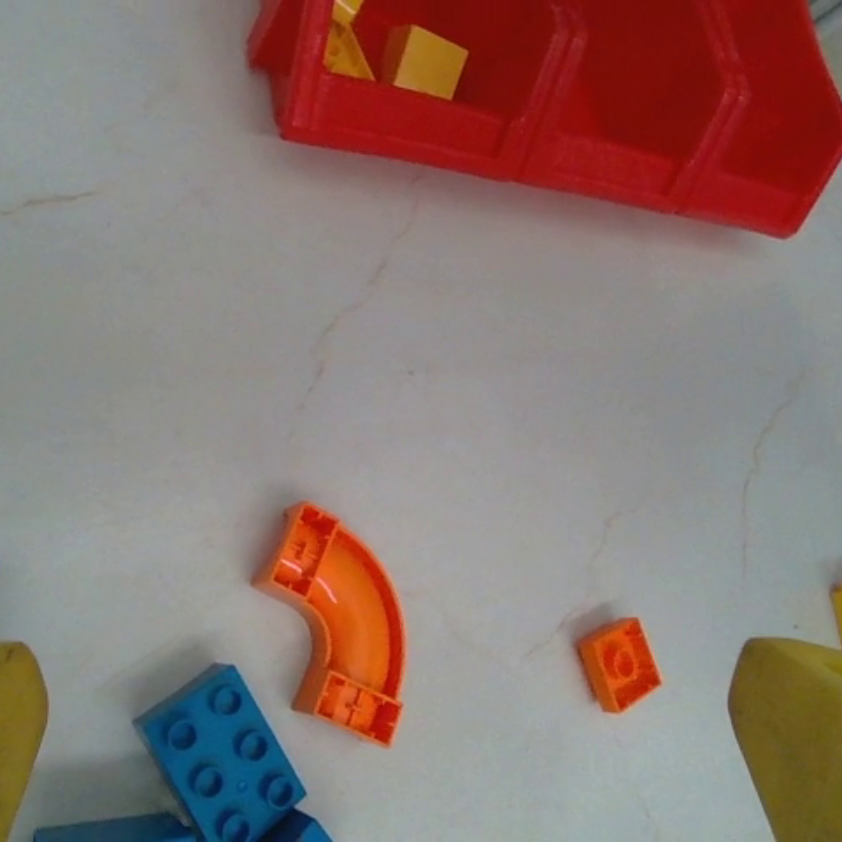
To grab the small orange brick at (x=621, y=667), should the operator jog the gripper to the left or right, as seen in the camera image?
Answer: right
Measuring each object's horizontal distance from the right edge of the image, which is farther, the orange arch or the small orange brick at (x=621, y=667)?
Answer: the orange arch
